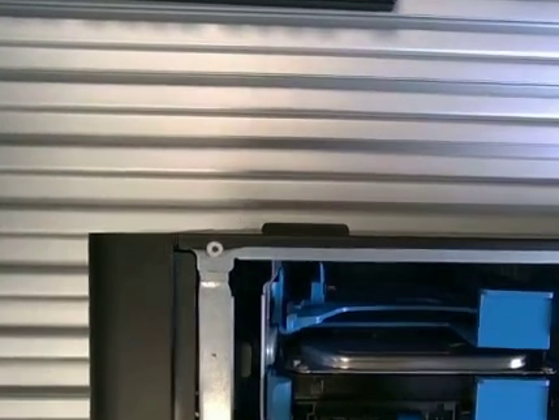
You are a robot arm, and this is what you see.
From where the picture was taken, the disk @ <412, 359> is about 7.1 inches away.
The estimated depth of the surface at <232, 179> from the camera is 13.4 inches.
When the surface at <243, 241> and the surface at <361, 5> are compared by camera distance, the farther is the surface at <361, 5>.
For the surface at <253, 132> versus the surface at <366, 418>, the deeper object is the surface at <253, 132>.
